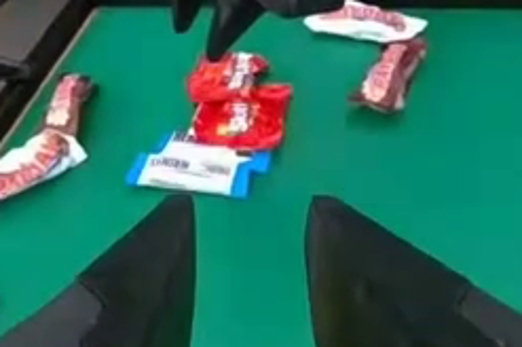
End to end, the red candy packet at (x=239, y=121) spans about 7.1 cm.
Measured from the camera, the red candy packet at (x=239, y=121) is 54.5 cm away.
